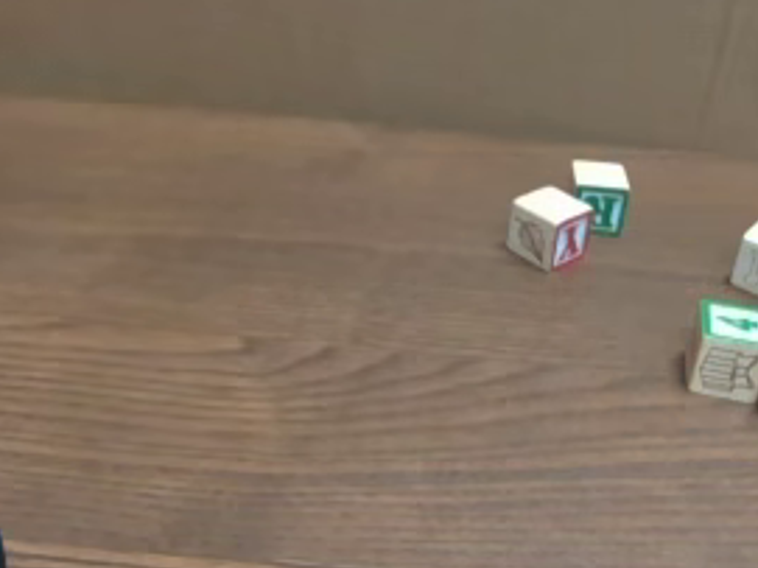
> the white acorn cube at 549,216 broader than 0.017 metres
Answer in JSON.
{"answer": true}
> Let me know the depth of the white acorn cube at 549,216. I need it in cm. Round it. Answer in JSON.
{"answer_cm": 46}
